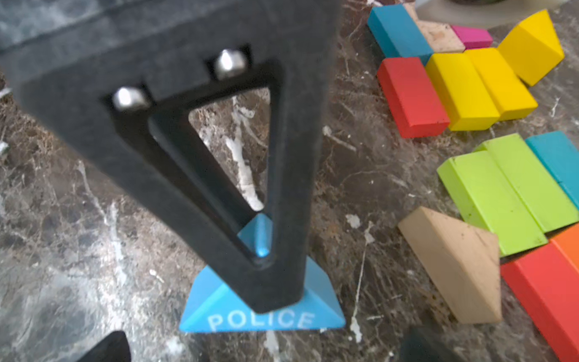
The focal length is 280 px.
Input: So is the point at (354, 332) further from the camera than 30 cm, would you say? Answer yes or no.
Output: No.
